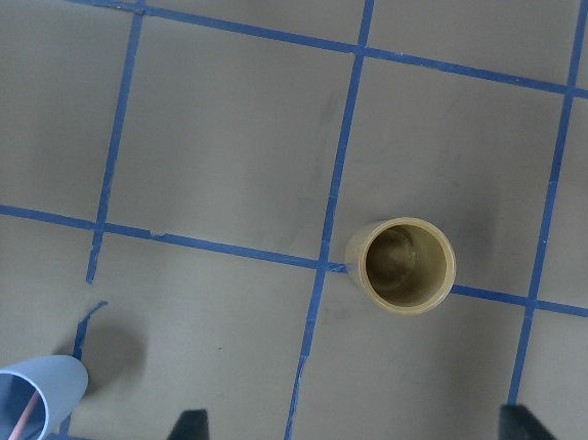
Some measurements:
(1) Please report the left/right offset of the cup located at x=64, y=383 from the gripper. Report lengths in centimetres.
Solution: It comes to 25.7 cm to the left.
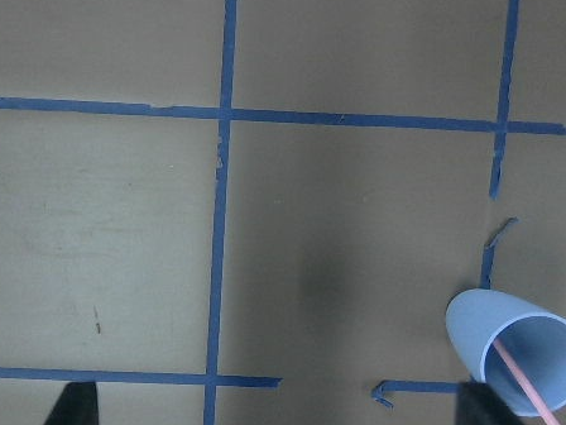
(2) Please report the left/right offset of the cup located at x=518, y=352 from the gripper. Report lengths in centimetres.
Solution: It comes to 23.6 cm to the right.
